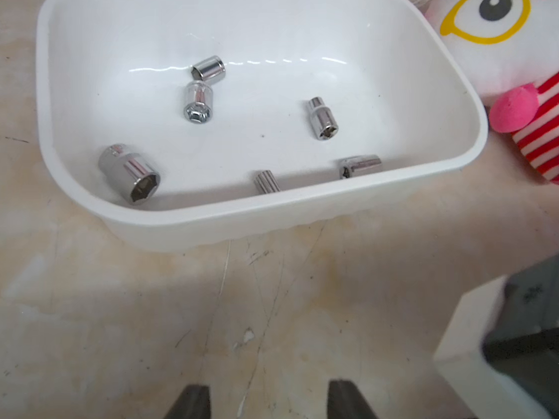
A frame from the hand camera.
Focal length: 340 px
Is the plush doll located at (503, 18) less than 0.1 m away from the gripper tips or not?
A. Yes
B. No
B.

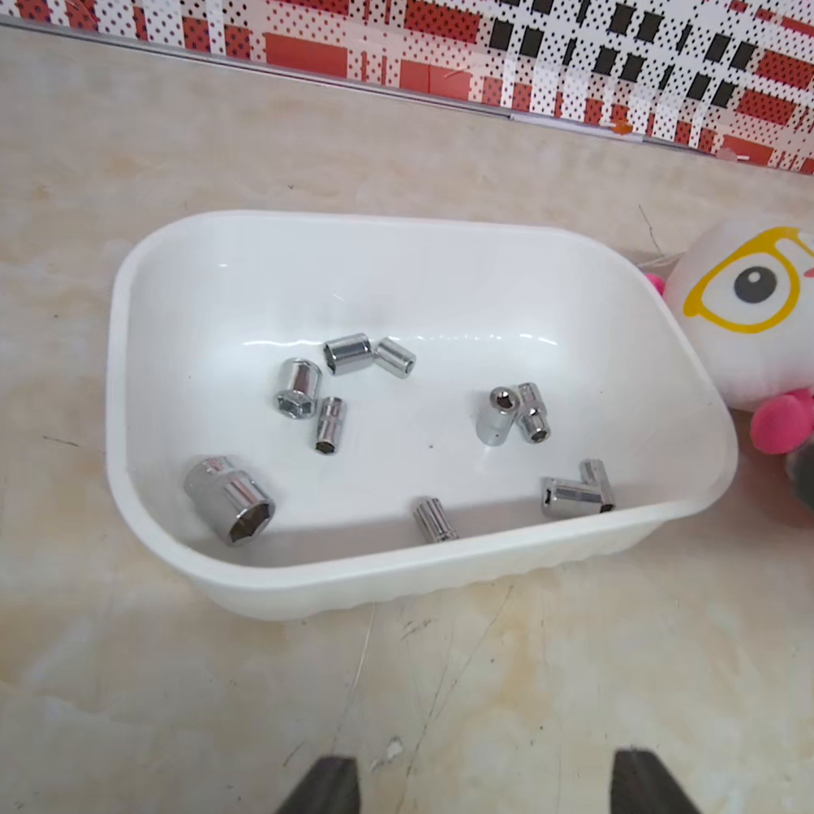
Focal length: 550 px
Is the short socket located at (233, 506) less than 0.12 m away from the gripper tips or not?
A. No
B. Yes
A.

